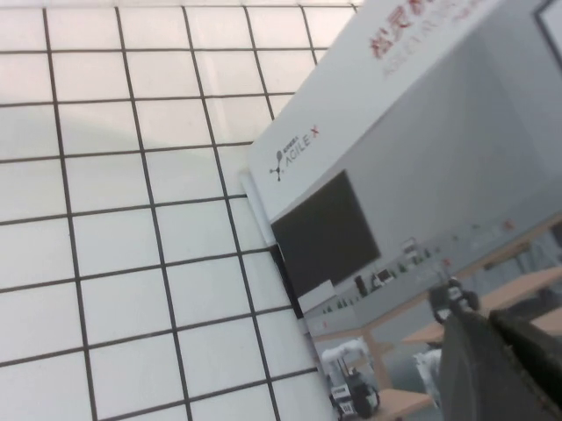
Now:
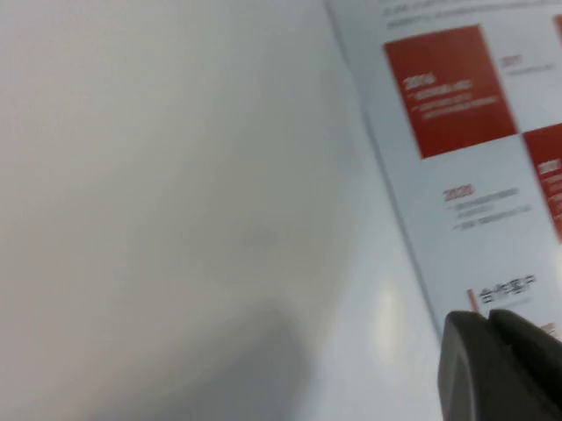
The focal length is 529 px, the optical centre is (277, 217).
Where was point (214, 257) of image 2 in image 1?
[182, 370]
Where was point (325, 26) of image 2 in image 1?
[255, 210]
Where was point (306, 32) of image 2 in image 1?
[242, 214]
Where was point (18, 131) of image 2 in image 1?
[51, 292]
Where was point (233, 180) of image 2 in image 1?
[195, 314]
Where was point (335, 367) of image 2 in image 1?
out of view
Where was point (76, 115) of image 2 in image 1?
[89, 279]
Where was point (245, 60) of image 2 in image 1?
[201, 235]
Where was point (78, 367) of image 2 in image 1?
out of view
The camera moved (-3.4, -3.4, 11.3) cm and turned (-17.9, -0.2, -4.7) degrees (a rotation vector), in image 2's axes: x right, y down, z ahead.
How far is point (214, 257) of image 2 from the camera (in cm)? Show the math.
Match in image 1: (182, 370)
Lens distortion: small
Corrected for the turn = (182, 370) rotated by (17.9, 0.2, 4.7) degrees = (182, 193)
Shift in y = 193 - 257 = -64 px
Pixels from centre = 193 - 217 = -24 px
Depth = (focal length · move down - pixels from centre · move ahead) / shift = (529 · (-3.4) - (-24) · 11.3) / (-64) = (-1798.6 - (-271.2)) / (-64) = -1527.4 / (-64) = 23.9 cm
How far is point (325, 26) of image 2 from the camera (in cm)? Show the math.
Match in image 1: (255, 210)
Lens distortion: small
Corrected for the turn = (255, 210) rotated by (17.9, 0.2, 4.7) degrees = (263, 37)
Shift in x = 263 - 325 = -62 px
Pixels from centre = 263 - 277 = -14 px
Depth = (focal length · move right - pixels from centre · move ahead) / shift = (529 · (-3.4) - (-14) · 11.3) / (-62) = (-1798.6 - (-158.2)) / (-62) = -1640.4 / (-62) = 26.5 cm
